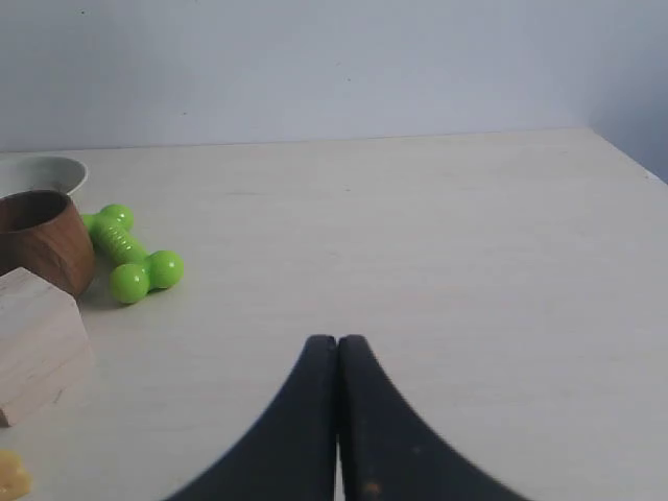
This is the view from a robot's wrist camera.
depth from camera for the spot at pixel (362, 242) roughly 479 mm
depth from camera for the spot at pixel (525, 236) roughly 483 mm
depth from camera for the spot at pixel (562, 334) roughly 374 mm
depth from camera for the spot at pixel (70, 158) roughly 589 mm
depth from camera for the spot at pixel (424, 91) roughly 665 mm
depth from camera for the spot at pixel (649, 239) roughly 475 mm
